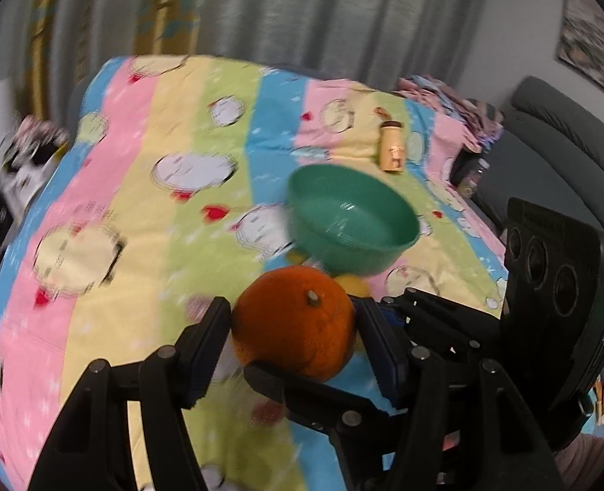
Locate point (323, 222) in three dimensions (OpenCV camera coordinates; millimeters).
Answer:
(35, -37, 416)

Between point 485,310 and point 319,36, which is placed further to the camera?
point 319,36

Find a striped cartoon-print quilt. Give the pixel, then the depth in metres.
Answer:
(131, 224), 0.310 metres

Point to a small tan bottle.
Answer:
(392,147)

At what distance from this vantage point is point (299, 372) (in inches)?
3.82

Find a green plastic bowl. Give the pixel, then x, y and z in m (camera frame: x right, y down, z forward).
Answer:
(352, 220), at (0.089, -0.043, 0.439)

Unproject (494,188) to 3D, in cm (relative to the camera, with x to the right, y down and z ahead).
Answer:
(67.6, -19.5, 68.5)

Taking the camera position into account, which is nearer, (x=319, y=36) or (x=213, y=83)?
(x=213, y=83)

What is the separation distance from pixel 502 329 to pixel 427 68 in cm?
148.1

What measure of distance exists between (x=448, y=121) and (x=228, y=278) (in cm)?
83.0

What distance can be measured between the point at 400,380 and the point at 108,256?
34.7 cm

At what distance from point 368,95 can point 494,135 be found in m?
0.561

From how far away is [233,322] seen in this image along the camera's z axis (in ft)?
0.367

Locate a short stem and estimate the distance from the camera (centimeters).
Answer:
(313, 298), 10.7 centimeters

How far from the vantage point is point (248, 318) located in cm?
10.7

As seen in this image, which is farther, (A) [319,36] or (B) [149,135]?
(A) [319,36]

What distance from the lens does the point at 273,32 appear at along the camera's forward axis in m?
0.704

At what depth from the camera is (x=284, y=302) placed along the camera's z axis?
10.5cm

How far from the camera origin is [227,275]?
30.1cm

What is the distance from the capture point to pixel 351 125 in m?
0.604

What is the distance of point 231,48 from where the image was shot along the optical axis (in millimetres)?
693
